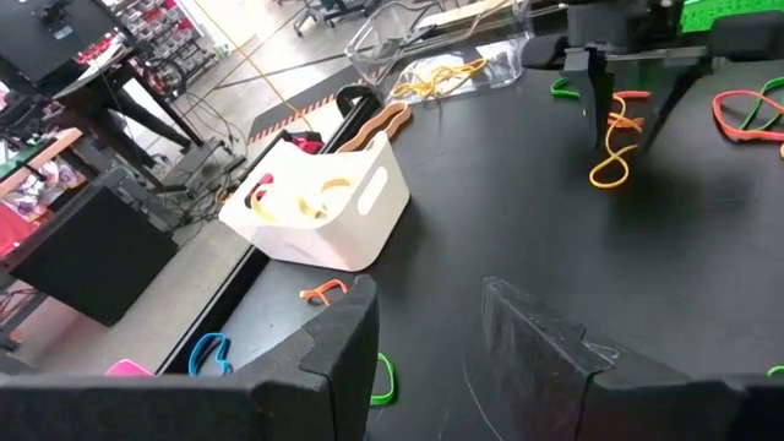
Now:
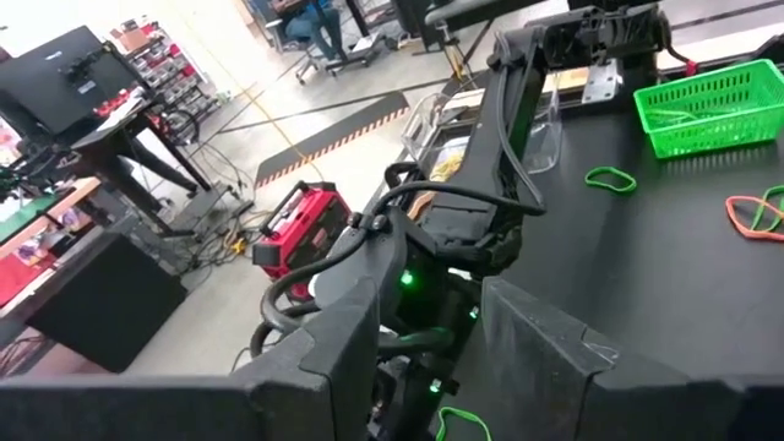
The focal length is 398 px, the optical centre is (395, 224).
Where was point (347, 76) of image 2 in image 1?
[345, 27]
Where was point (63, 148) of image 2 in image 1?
[44, 98]
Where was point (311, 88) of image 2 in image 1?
[309, 41]
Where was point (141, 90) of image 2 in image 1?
[122, 36]
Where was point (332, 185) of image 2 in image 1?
[317, 135]
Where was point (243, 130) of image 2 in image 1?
[239, 85]
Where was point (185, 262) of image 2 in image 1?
[177, 218]
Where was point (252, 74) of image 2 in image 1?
[251, 27]
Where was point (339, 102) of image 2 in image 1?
[336, 54]
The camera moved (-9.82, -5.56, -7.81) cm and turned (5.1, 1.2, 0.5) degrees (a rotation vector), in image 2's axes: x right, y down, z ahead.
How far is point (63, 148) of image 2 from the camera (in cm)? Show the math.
Match in image 1: (44, 98)
Lens distortion: small
Without the rotation = (44, 98) rotated by (-5.1, -1.2, -0.5) degrees = (37, 137)
Shift in x = 37 - 63 = -26 px
Pixels from centre = 37 - 395 = -358 px
Depth = (focal length * move right - pixels from centre * move ahead) / shift = (398 * (-9.82) - (-358) * (-7.81)) / (-26) = (-3908.36 - 2795.98) / (-26) = -6704.34 / (-26) = 257.9 cm
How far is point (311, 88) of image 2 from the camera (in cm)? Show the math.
Match in image 1: (309, 41)
Lens distortion: small
Without the rotation = (309, 41) rotated by (-5.1, -1.2, -0.5) degrees = (302, 82)
Shift in x = 302 - 311 = -9 px, too small to triangulate
Depth ~ 474.9 cm
